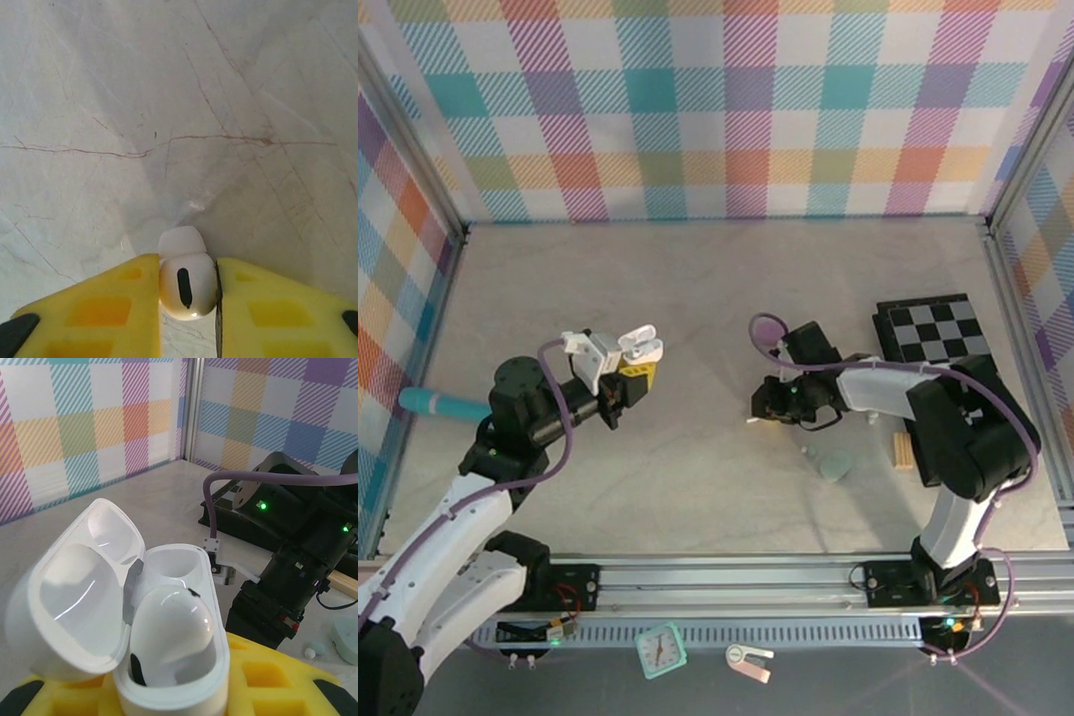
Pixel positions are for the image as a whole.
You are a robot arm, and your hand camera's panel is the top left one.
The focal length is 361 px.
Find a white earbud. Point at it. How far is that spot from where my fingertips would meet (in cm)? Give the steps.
Where the fingertips would meet: at (189, 275), depth ≈ 9.3 cm
White earbud: at (187, 285), depth ≈ 8.2 cm
Forward = object depth - fingertip depth = 8.2 - 9.3 = -1.1 cm
Right of the fingertips ≈ -0.1 cm
Down from the fingertips ≈ -0.2 cm
Distance = sqrt(forward^2 + right^2 + down^2) = sqrt((-1.1)^2 + (-0.1)^2 + (-0.2)^2) = 1.1 cm
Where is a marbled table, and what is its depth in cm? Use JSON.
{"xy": [170, 56], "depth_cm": 8.8}
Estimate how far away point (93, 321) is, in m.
0.071
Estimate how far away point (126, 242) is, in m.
0.113
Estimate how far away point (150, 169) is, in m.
0.100
